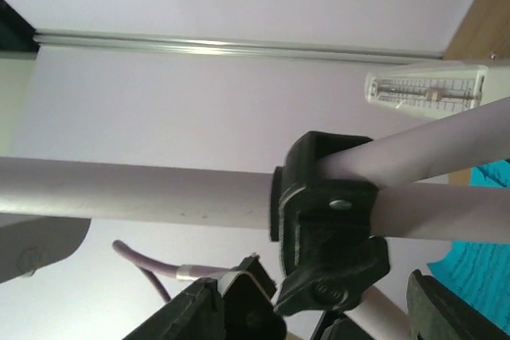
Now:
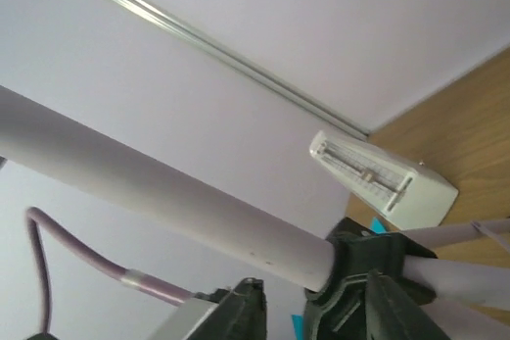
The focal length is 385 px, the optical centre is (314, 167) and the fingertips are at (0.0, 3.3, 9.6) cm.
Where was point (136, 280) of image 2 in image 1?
[187, 273]
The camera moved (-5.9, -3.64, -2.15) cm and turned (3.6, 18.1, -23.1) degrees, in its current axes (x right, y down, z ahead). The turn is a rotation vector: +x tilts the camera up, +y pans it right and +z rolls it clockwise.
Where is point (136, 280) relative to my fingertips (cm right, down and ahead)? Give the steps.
Same point in image 1: (187, 273)
Lens distortion: small
With the camera's turn undone = (187, 273) rotated by (-3.6, -18.1, 23.1) degrees = (-17, 223)
Parallax in x = -17 − 136 = -153 px
Pixels from centre = -17 − 314 = -331 px
Depth = (focal length × move right − pixels from centre × move ahead) ÷ parallax = (385 × (-5.9) − (-331) × (-2.15)) ÷ (-153) = (-2271.5 − 711.65) ÷ (-153) = -2983.15 ÷ (-153) = 19.5 cm
Right of the camera = (x − centre x) × depth ÷ focal length = (136 − 314) × 19.5 ÷ 385 = -9.0 cm
Down from the camera = (y − centre y) × depth ÷ focal length = (280 − 167) × 19.5 ÷ 385 = 5.7 cm
Offset = (right, down, depth) − fingertips = (-9.0, 5.7, 19.5) − (0.0, 3.3, 9.6) = (-9.0, 2.4, 9.9) cm
Between the fingers? no
